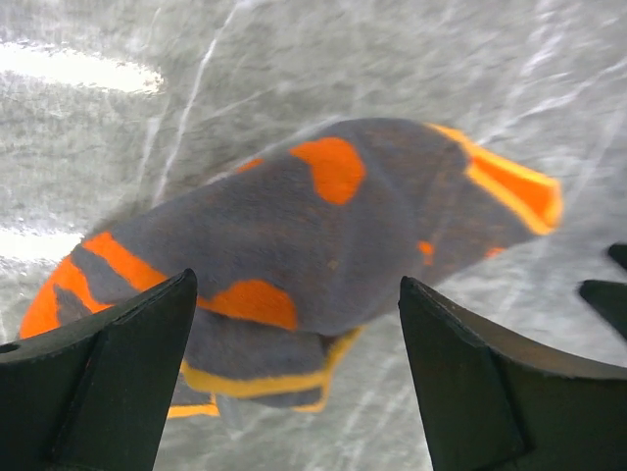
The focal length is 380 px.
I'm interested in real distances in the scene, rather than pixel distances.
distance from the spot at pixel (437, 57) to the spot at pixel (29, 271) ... 26.2 cm
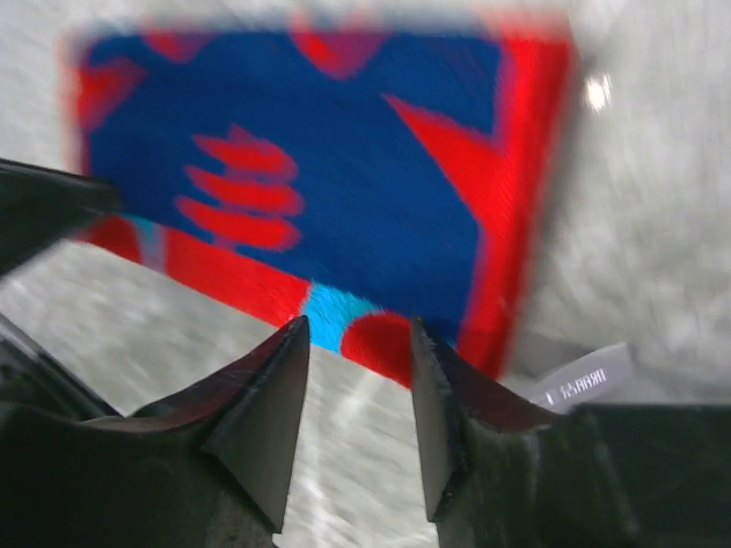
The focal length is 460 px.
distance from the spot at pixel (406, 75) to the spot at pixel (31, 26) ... 33.4 cm
